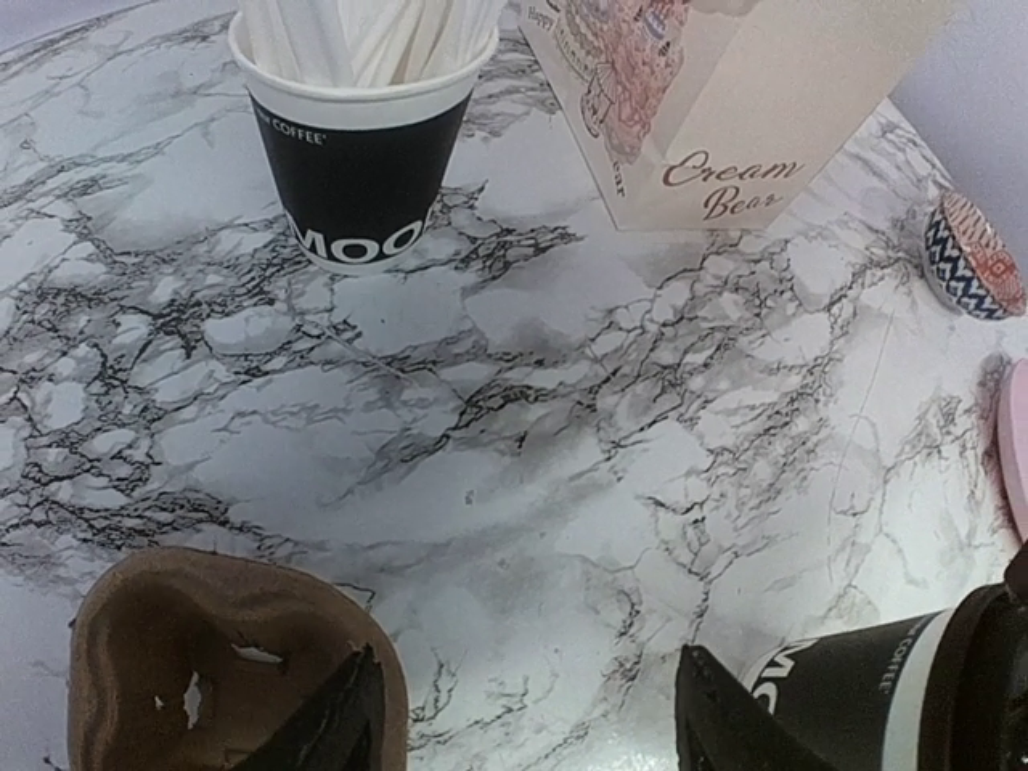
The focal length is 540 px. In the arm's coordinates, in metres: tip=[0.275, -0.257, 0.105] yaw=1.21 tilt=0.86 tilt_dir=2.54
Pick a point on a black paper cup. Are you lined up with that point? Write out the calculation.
Black paper cup: pixel (358, 156)
Spot straight below the gripper: (458, 647)
Gap right in the image ≈ -0.047 m
Gap up in the image ≈ 0.142 m
Image right, in the arm's axes = (cos(yaw), sin(yaw)) = (cos(1.21), sin(1.21)) = (0.353, 0.936)
Image up, in the arm's axes = (-sin(yaw), cos(yaw)) = (-0.936, 0.353)
Move = gap right · image right + gap up · image up = -0.047 · (0.353, 0.936) + 0.142 · (-0.936, 0.353) = (-0.150, 0.006) m
New position = tip + move = (0.275, -0.257) + (-0.150, 0.006) = (0.125, -0.251) m
Length of the move = √((-0.150)² + 0.006²) = 0.150 m
Lined up (within 0.02 m)? 0.150 ≥ 0.02, so no
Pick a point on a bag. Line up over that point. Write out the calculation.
Bag: pixel (709, 108)
Spot straight below the gripper: (458, 647)
Gap right in the image ≈ 0.084 m
Gap up in the image ≈ 0.200 m
Image right, in the arm's axes = (cos(yaw), sin(yaw)) = (cos(1.21), sin(1.21)) = (0.353, 0.936)
Image up, in the arm's axes = (-sin(yaw), cos(yaw)) = (-0.936, 0.353)
Move = gap right · image right + gap up · image up = 0.084 · (0.353, 0.936) + 0.200 · (-0.936, 0.353) = (-0.158, 0.149) m
New position = tip + move = (0.275, -0.257) + (-0.158, 0.149) = (0.117, -0.108) m
Length of the move = √((-0.158)² + 0.149²) = 0.217 m
Lined up already (within 0.02 m)? 0.217 ≥ 0.02, so no
